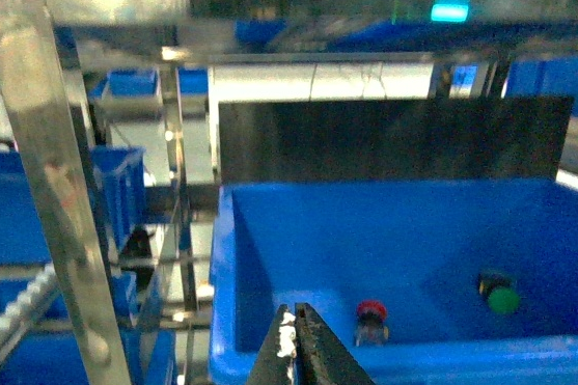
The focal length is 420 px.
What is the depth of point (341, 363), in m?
0.077
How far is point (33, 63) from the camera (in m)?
0.224
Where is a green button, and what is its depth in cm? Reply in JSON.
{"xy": [502, 299], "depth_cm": 55.8}
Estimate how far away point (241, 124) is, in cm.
53.2
